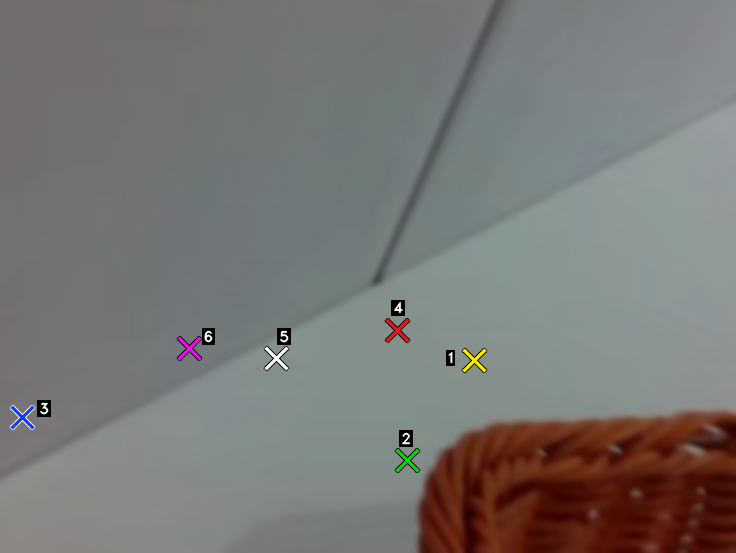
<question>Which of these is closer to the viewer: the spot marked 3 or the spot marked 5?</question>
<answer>Looks like the spot marked 3.</answer>
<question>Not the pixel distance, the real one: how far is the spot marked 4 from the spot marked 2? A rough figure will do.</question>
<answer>Straight line: 6 centimeters.</answer>
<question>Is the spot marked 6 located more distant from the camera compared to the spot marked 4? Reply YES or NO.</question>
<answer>NO</answer>
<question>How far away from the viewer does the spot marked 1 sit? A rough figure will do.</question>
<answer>I'd say 39 centimeters.</answer>
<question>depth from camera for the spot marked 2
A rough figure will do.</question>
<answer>Roughly 34 centimeters from the viewpoint.</answer>
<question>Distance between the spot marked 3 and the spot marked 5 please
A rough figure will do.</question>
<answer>Somewhere around 10 centimeters.</answer>
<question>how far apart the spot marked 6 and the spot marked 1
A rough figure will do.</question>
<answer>Estimated: 12 centimeters.</answer>
